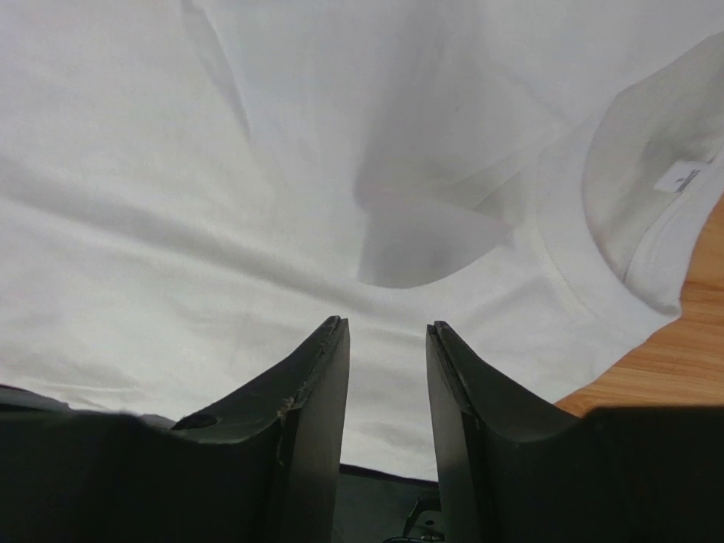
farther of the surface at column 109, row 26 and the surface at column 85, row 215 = surface at column 85, row 215
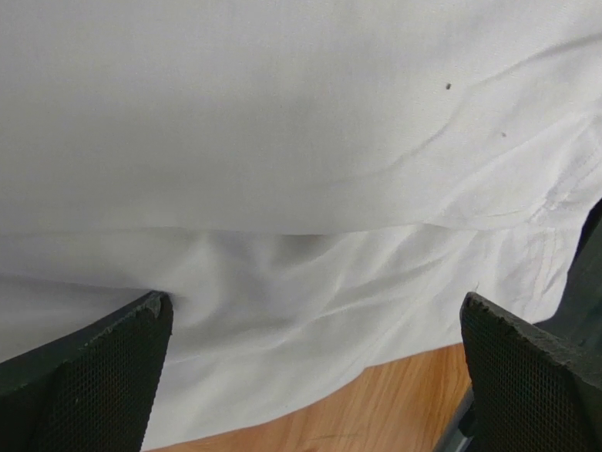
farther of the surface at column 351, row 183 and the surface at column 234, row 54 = surface at column 351, row 183
